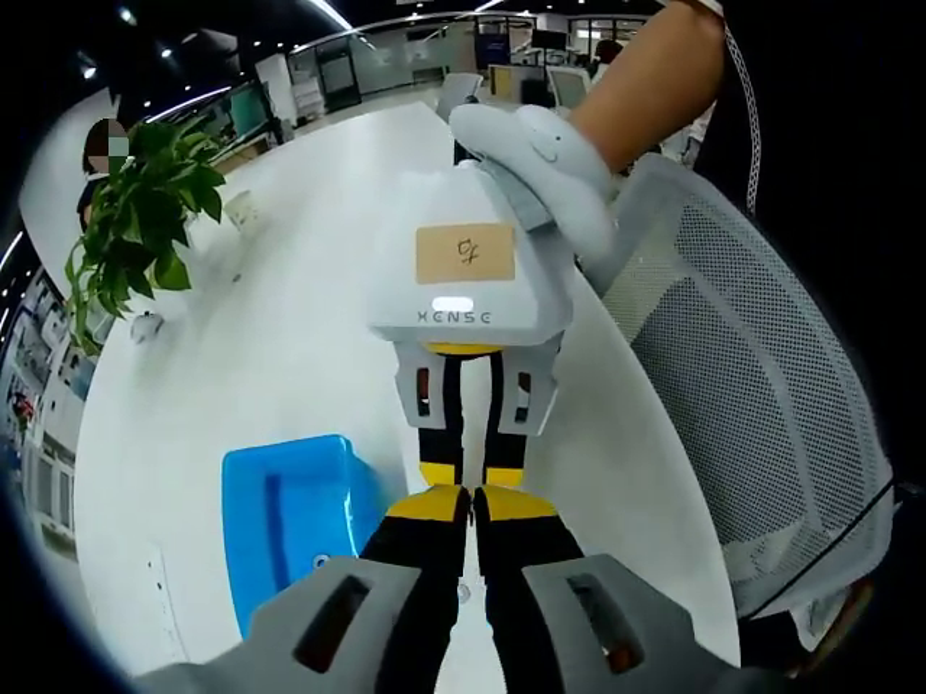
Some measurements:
To end up at the tan sticker, does the blue container located at (x=304, y=502) have to move farther from the camera or closer to it? Answer: closer
In comparison with the blue container located at (x=304, y=502), is the tan sticker positioned left or right in the photo? Answer: right
If the blue container located at (x=304, y=502) is your reference, is the tan sticker up or down in this image? Answer: up
